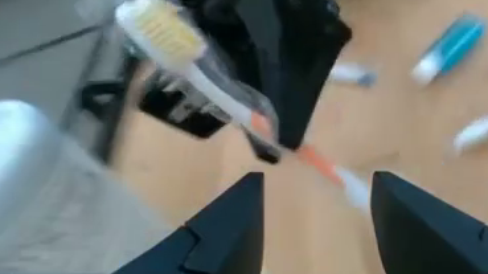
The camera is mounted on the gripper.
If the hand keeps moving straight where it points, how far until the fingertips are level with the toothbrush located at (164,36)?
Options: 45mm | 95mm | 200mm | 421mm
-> 45mm
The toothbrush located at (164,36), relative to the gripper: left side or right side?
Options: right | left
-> left
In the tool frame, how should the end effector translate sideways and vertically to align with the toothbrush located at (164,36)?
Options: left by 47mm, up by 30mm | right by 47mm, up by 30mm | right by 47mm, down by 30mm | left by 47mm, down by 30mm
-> left by 47mm, up by 30mm
